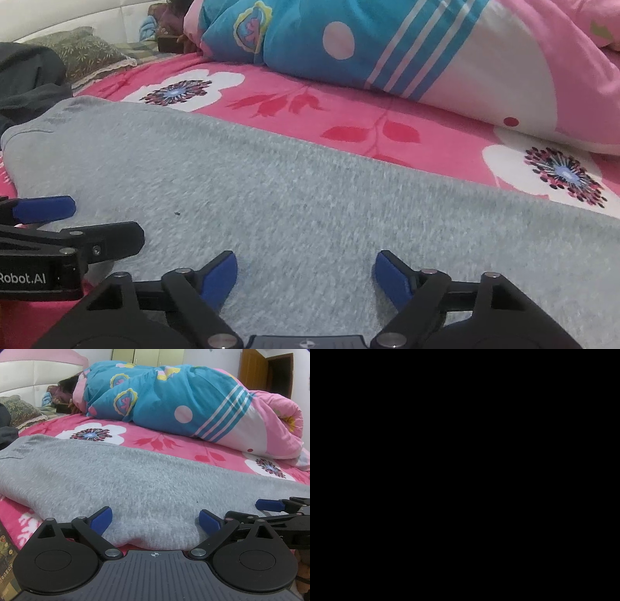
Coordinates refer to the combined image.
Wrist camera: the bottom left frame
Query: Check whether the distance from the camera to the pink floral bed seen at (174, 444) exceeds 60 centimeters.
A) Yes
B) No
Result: B
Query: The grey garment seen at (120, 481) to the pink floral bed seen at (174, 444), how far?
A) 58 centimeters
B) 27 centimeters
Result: B
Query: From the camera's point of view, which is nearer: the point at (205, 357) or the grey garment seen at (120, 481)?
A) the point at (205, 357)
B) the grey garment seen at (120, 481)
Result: B
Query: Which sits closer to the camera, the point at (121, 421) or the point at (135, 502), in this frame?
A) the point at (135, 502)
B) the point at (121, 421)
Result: A
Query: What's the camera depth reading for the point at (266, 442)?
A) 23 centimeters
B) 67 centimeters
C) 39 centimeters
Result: C
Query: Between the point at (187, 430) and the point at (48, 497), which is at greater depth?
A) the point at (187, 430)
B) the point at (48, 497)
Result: A
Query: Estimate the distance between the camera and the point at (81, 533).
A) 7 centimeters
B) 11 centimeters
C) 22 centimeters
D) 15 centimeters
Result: A
